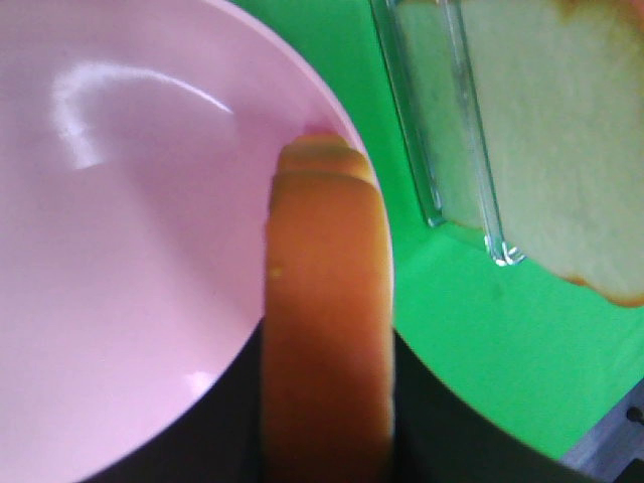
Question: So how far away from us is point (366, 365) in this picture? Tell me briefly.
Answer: Looks like 7.3 cm.

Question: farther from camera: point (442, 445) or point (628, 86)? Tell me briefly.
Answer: Farther: point (628, 86)

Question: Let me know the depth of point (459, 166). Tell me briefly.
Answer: Close to 20.8 cm.

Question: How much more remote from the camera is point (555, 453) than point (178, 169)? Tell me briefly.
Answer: Just about 19.2 cm.

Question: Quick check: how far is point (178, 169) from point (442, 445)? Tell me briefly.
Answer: Around 12.8 cm, point to point.

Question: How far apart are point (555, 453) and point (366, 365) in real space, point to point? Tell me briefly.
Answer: ~36.0 cm

